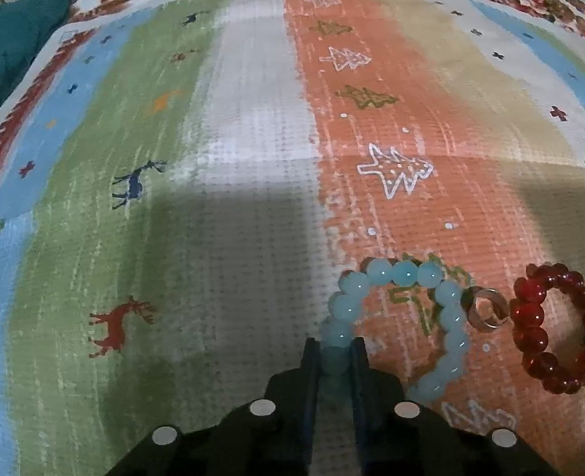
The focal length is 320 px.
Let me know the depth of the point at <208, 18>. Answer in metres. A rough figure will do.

0.29 m.

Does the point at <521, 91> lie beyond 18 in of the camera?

Nope.

